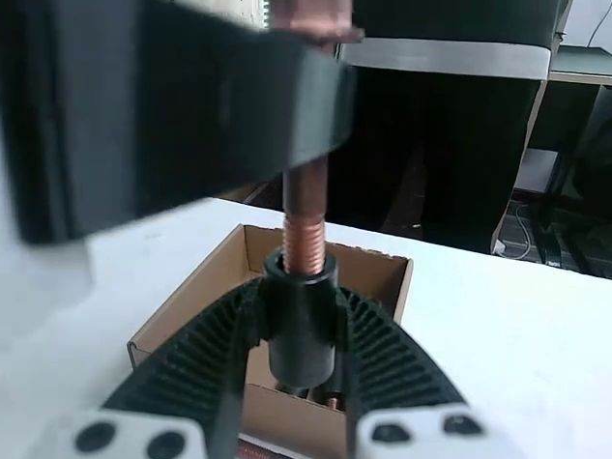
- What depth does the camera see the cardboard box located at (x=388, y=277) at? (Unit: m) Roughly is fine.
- 0.37 meters.
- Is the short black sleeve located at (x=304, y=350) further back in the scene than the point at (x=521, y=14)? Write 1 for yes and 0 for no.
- 0
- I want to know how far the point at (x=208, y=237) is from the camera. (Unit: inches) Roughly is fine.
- 18 inches.
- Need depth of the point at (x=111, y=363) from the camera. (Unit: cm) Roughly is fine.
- 32 centimeters.
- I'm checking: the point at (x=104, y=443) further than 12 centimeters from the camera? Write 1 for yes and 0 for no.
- 0
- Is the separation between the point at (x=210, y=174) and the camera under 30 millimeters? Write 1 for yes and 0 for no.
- 0
